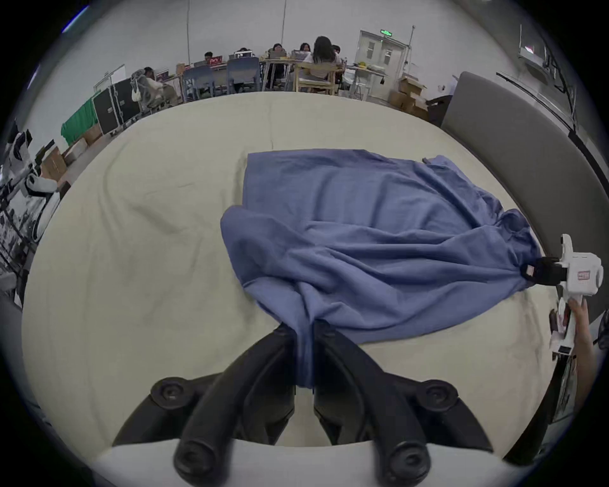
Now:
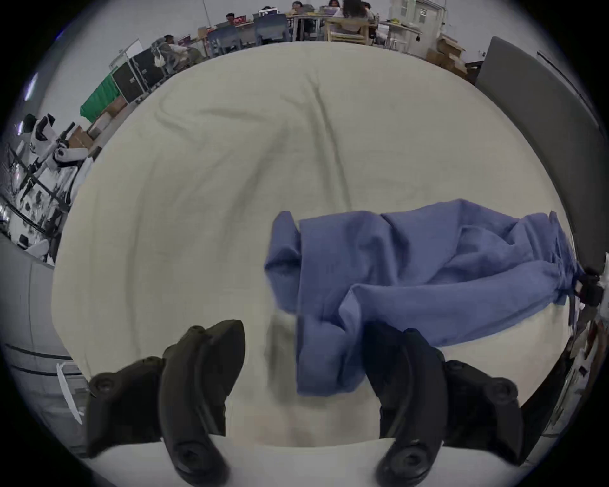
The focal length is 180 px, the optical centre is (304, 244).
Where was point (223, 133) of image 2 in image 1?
[146, 266]
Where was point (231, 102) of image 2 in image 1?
[162, 198]
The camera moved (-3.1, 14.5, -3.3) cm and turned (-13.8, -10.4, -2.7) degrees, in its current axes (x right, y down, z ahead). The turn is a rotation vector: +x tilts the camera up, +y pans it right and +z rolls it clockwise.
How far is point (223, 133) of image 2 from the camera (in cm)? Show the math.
In image 1: (146, 266)
Lens distortion: too large to triangulate
Depth ≈ 22.4 cm
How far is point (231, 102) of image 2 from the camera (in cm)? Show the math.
In image 1: (162, 198)
Lens distortion: too large to triangulate
Depth ≈ 26.3 cm
